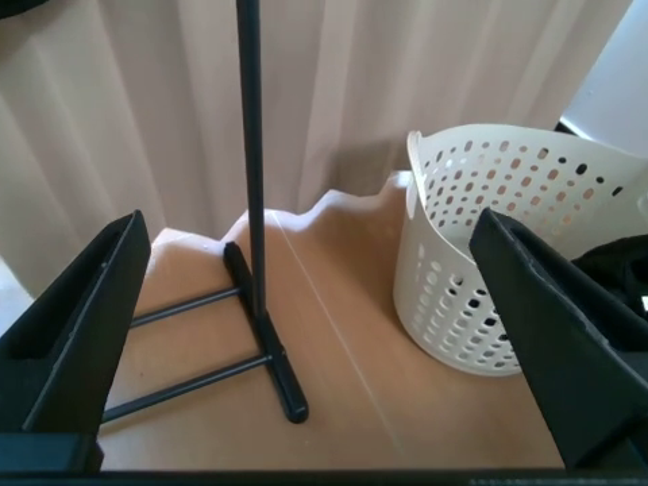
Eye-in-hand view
distance camera pixel (172,232)
Answer in meters. No need to be exact. Answer in a sentence. Pixel (172,232) appears at a camera distance of 0.98 metres.
Which of these is closer to the viewer: pixel (234,30) or pixel (205,247)? Answer in a sentence. Between pixel (234,30) and pixel (205,247), the one that comes first in depth is pixel (234,30).
Depth check: is pixel (456,155) in front of pixel (205,104) from the camera's point of view? True or false? False
Distance from camera to pixel (560,208): does it exceed 2 metres? True or false? False
Estimate the distance from the camera to pixel (197,258). Answer in meters. No need to be exact. Answer in a sentence. The distance between the lens and pixel (197,258) is 0.96 metres.
Estimate, in the real 3D scene, the distance from pixel (205,104) to pixel (197,258). Answer in meters. No need to be exact. Answer in a sentence. The distance from pixel (205,104) to pixel (197,258) is 0.37 metres.
Give an estimate of the distance between pixel (456,155) and pixel (205,247). Answer in meters. No need to be exact. Answer in a sentence. The distance of pixel (456,155) from pixel (205,247) is about 0.56 metres.
How much distance lies between pixel (172,232) and pixel (234,30), point to point? Answer in meters. No need to be exact. Answer in a sentence. Pixel (234,30) lies at a distance from pixel (172,232) of about 0.49 metres.
